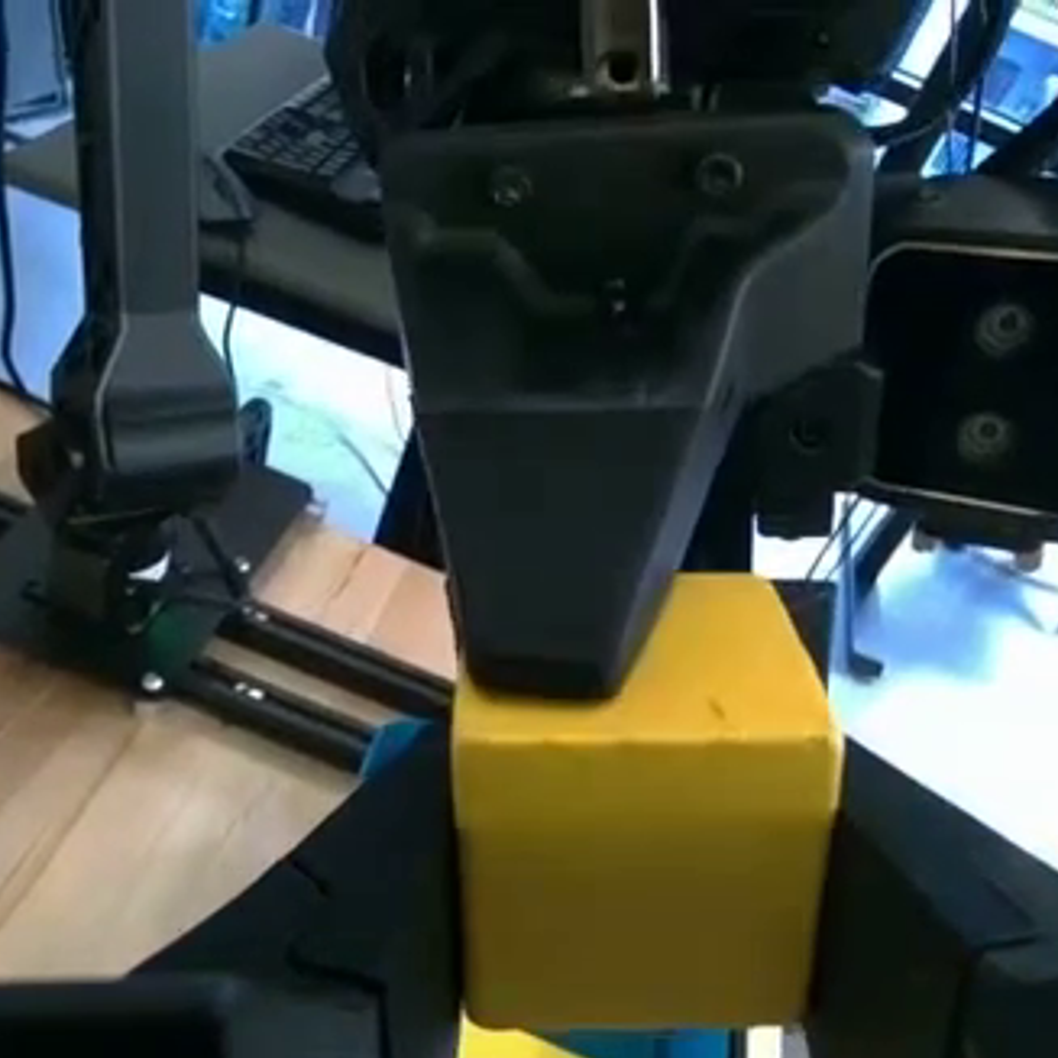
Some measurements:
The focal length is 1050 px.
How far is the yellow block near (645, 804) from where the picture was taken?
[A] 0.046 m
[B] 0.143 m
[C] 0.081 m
C
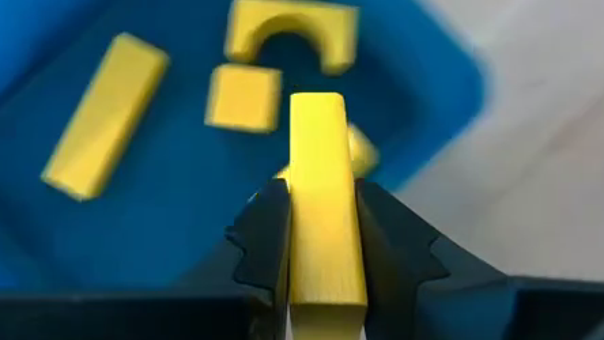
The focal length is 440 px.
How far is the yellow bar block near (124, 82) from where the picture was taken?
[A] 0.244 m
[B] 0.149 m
A
